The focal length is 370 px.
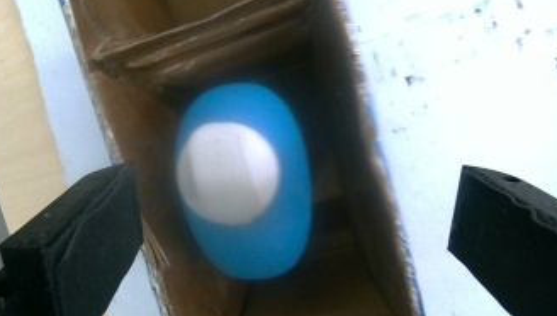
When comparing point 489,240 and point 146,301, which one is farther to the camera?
point 146,301

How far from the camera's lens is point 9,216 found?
0.329 metres

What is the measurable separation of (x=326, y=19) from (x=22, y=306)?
0.141m

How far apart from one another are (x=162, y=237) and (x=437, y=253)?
23.9 cm

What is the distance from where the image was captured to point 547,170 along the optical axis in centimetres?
30.4

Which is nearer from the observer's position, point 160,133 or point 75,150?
point 160,133

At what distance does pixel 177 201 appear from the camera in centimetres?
18.4

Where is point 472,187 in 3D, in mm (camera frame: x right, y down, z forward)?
(46, 7, 89)

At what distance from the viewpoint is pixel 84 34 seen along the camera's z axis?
14.6cm

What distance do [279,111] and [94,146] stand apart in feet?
0.778

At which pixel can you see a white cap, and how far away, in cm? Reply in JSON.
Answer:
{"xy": [228, 174], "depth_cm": 11.2}

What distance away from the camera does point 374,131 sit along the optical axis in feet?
0.463

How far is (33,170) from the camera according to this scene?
0.324 metres

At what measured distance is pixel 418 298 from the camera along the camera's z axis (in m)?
0.142

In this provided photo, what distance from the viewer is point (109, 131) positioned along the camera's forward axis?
142 mm

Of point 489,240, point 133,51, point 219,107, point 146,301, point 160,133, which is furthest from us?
point 146,301

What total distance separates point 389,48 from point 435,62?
0.038 metres

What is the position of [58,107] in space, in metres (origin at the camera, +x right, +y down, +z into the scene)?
(-0.195, -0.045, 0.313)
